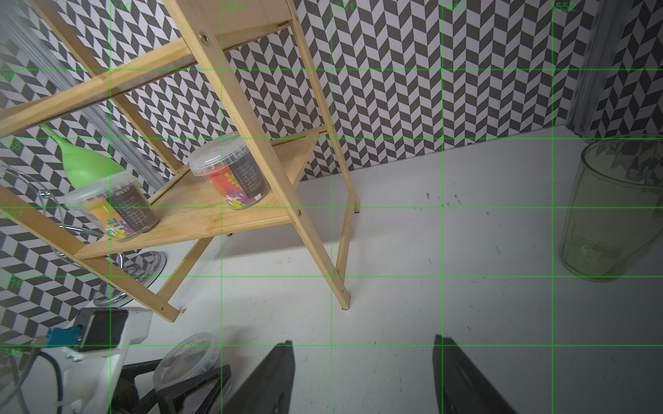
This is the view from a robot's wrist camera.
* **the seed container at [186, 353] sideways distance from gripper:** 20.5 cm left.
